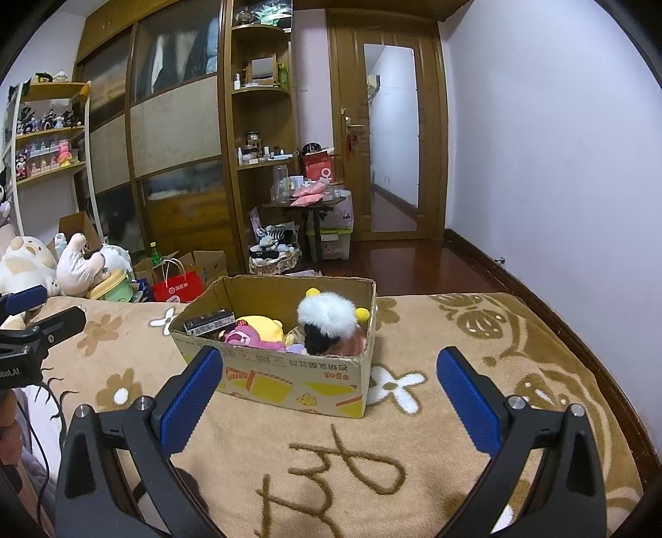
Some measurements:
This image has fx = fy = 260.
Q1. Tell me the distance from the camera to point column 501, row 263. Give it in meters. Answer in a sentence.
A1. The depth is 1.34 m.

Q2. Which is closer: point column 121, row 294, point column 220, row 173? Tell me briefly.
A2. Point column 121, row 294.

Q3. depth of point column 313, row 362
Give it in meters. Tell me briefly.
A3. About 0.23 m.

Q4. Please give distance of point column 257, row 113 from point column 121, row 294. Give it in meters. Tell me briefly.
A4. Approximately 1.24 m.

